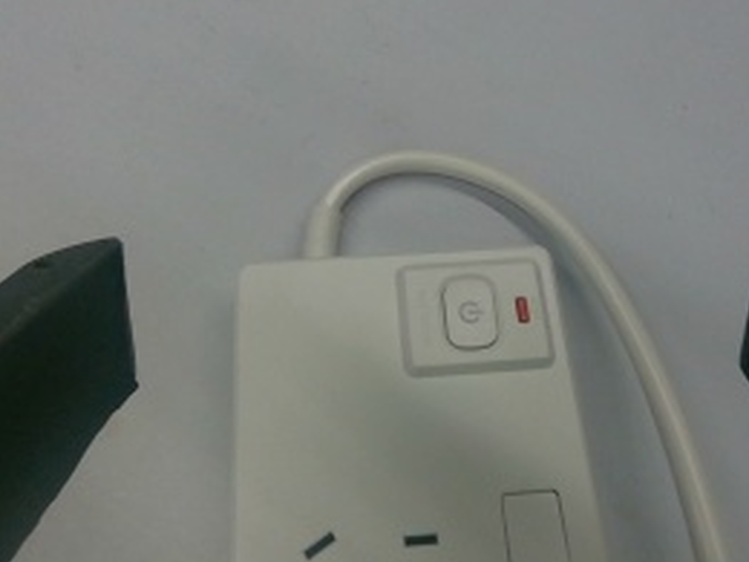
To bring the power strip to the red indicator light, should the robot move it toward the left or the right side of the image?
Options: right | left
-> right
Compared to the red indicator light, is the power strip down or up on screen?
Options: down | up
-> down
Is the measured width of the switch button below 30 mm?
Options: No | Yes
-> Yes
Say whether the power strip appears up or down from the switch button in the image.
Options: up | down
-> down
